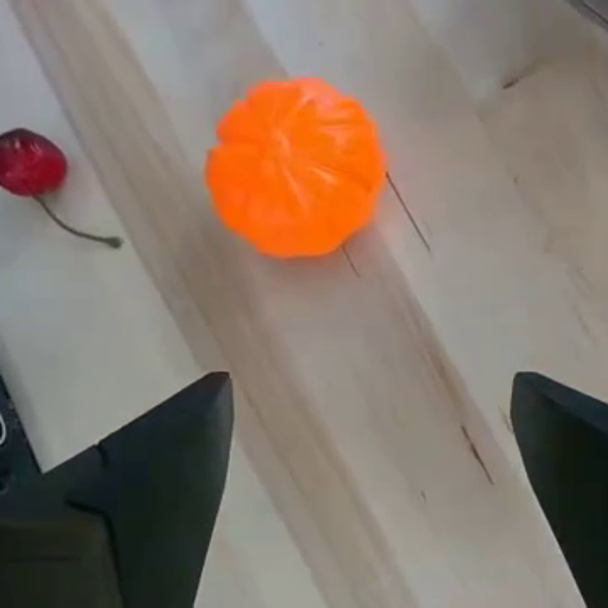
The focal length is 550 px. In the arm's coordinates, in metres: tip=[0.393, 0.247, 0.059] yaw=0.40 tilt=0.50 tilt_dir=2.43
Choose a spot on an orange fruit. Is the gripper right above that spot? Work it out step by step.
Orange fruit: pixel (296, 168)
Going straight down, the gripper lands at: (417, 380)
Offset right in the picture ≈ -0.028 m
Offset up in the picture ≈ 0.057 m
Picture right, in the arm's axes = (cos(yaw), sin(yaw)) = (cos(0.40), sin(0.40)) = (0.921, 0.389)
Picture up, in the arm's axes = (-sin(yaw), cos(yaw)) = (-0.389, 0.921)
Move = offset right × picture right + offset up × picture up = -0.028 × (0.921, 0.389) + 0.057 × (-0.389, 0.921) = (-0.048, 0.042) m
Target = tip + move = (0.393, 0.247) + (-0.048, 0.042) = (0.345, 0.289) m
Length of the move = √((-0.048)² + 0.042²) = 0.064 m
Lined up (within 0.02 m)? 0.064 ≥ 0.02, so no
